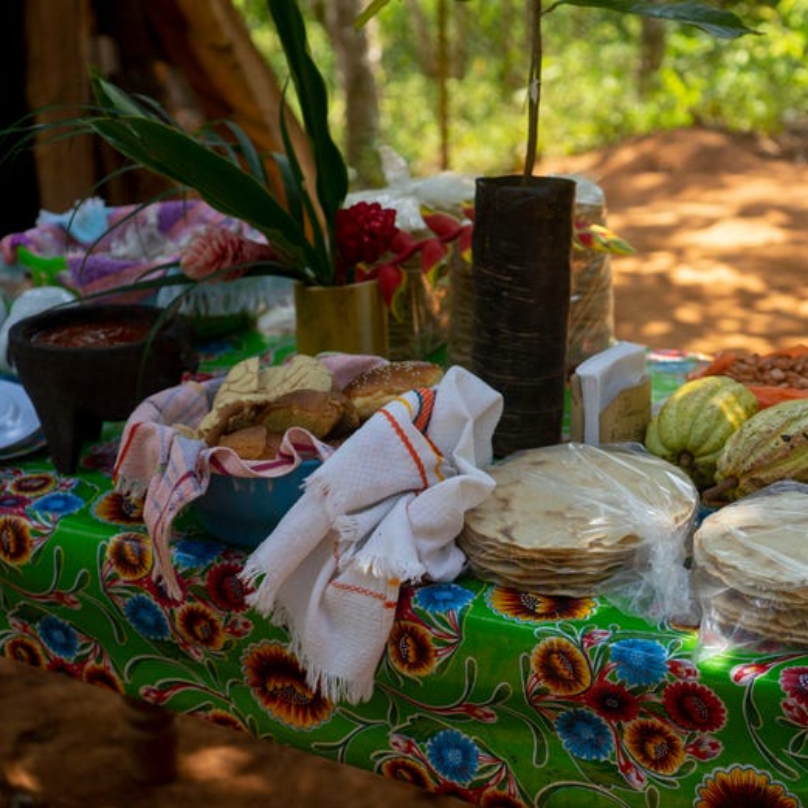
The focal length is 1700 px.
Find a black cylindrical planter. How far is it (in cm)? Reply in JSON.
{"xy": [521, 303], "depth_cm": 139.3}
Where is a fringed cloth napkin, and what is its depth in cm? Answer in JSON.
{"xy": [374, 531], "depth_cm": 126.9}
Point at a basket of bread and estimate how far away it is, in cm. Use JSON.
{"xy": [252, 438], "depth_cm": 131.0}
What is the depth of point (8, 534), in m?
1.40
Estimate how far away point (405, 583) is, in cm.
128.0
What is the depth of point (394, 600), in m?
1.24
